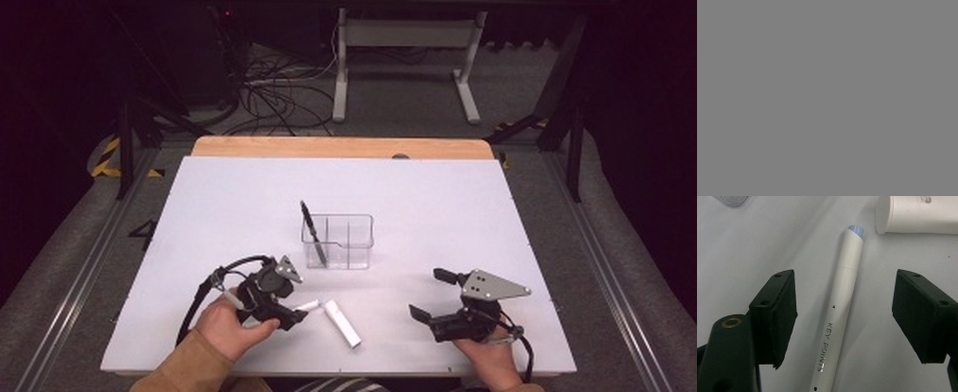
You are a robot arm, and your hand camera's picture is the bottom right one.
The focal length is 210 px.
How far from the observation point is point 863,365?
13.1 cm

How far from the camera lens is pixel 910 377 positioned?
5.17 inches

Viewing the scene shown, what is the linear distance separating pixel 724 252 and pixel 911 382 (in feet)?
0.484

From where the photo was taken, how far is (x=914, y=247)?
140 millimetres

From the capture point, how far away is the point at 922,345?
0.243ft

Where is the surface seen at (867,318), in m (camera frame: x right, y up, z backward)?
(0.026, -0.016, -0.134)

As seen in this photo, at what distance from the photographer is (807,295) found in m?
0.134

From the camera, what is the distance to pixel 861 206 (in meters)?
0.141

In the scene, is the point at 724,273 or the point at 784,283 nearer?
the point at 784,283

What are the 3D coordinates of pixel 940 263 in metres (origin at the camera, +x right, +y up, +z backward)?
(0.078, 0.021, -0.139)

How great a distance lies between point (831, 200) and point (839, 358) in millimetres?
106

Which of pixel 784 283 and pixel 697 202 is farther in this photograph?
pixel 697 202

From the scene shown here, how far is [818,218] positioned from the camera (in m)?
0.139

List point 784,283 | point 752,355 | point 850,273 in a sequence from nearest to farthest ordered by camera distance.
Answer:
point 752,355 → point 784,283 → point 850,273

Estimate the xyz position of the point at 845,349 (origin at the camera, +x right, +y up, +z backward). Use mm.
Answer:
(11, -36, -131)

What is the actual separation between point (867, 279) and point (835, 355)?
0.053 m

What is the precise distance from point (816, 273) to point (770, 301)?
0.065 meters

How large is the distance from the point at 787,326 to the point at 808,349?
0.166 ft

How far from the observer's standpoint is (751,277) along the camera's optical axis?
0.134m

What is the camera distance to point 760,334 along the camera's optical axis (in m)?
0.073

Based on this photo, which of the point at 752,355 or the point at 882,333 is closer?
the point at 752,355

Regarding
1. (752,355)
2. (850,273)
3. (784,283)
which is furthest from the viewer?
(850,273)
